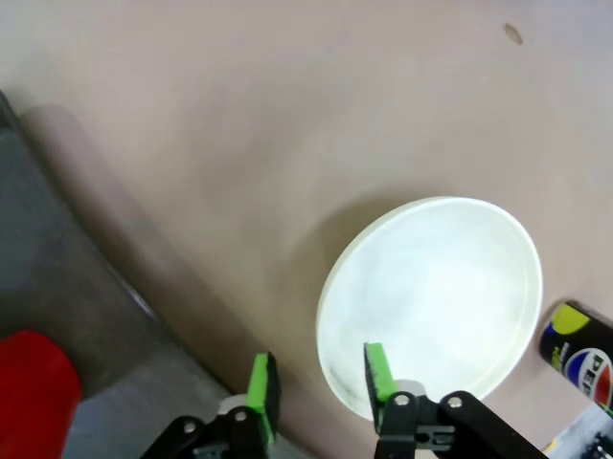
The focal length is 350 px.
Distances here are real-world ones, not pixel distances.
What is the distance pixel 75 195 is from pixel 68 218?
0.038 ft

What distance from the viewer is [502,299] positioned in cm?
16.8

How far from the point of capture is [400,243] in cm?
15.2

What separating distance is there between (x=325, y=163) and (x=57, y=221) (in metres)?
0.127

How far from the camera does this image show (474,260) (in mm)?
161

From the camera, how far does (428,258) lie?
156 millimetres

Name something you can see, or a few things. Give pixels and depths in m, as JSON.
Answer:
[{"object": "cream bowl", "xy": [437, 293], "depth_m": 0.161}, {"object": "tray", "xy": [58, 277], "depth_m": 0.137}]

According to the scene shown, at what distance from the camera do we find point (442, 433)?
3.29 inches

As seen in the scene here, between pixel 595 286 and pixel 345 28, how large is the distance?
0.980ft

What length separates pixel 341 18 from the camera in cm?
14.5

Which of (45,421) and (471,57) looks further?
(471,57)

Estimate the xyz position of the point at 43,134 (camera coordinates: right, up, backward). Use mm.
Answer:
(-119, 48, -127)

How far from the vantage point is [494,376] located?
163 mm

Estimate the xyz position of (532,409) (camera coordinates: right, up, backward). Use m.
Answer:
(0.219, -0.162, -0.245)

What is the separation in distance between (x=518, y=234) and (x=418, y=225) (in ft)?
0.182

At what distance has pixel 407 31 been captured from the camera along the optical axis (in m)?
0.152

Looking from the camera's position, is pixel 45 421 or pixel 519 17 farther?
pixel 519 17

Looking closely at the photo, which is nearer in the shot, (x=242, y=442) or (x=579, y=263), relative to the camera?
(x=242, y=442)
